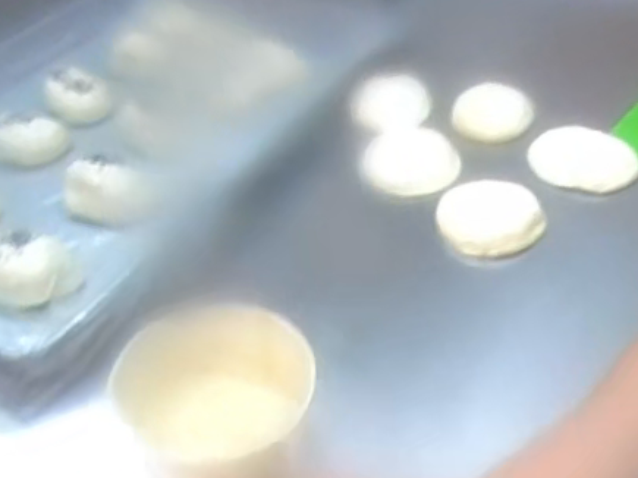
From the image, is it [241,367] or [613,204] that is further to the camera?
[613,204]

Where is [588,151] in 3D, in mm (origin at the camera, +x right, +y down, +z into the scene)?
(251, -81, 781)

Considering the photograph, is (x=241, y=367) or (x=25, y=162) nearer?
(x=241, y=367)

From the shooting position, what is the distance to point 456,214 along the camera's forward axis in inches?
28.31

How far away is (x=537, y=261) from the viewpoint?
694mm

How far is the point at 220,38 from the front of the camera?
3.530ft

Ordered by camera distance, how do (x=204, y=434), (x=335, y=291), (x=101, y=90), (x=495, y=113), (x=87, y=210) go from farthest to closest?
(x=101, y=90) > (x=495, y=113) > (x=87, y=210) > (x=335, y=291) > (x=204, y=434)

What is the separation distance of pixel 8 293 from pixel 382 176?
0.35 metres

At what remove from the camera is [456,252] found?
706 mm

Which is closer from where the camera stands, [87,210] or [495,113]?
[87,210]

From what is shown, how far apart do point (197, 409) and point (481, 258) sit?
0.930 ft

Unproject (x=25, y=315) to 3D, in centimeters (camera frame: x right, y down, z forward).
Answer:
(-23.9, 6.3, 67.2)

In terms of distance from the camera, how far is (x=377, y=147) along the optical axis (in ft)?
2.64

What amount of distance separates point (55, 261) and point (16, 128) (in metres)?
0.23

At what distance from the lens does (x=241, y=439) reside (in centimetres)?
55.2

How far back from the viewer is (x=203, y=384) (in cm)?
55.8

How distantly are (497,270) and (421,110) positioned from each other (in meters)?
0.22

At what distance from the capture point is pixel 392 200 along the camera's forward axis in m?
0.77

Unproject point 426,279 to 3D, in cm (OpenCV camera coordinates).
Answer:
(9.0, 3.4, 69.8)

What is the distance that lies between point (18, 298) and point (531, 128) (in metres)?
0.52

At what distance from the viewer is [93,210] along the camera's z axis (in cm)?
75.4

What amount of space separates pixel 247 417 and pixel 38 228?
33.7cm

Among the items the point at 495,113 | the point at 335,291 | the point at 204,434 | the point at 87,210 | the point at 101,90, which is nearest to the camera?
the point at 204,434
